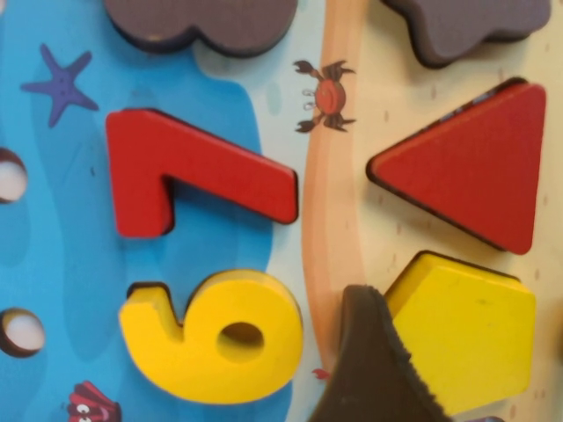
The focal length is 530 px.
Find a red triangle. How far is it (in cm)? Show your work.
Position in the image: (470, 168)
Opposite edges: (379, 153), (538, 170)
Size in the image = √((538 - 379)² + (170 - 153)²) = 160 px
Actual size ≈ 3.2 cm
Distance = focal length · actual size / size in the image = 530 · 3.2 / 160 = 10.6 cm
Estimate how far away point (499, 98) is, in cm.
10.6
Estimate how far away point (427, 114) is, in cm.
10.9
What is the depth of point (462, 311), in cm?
11.2
